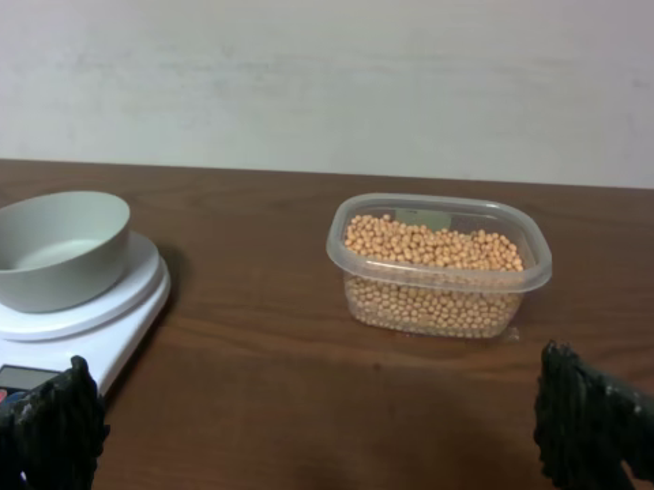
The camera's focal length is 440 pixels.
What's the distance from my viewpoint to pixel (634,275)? approximately 0.421 m
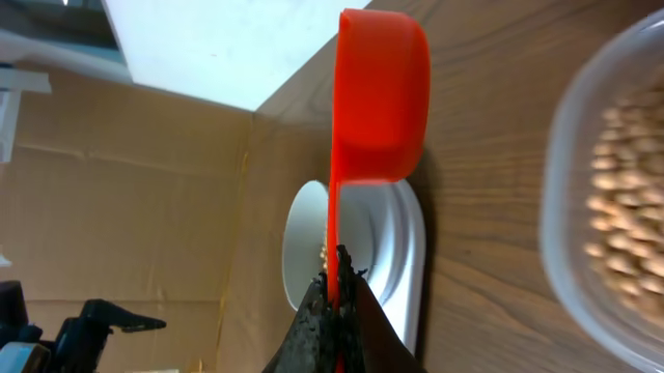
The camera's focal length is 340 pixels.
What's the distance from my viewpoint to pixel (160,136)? approximately 0.978 m
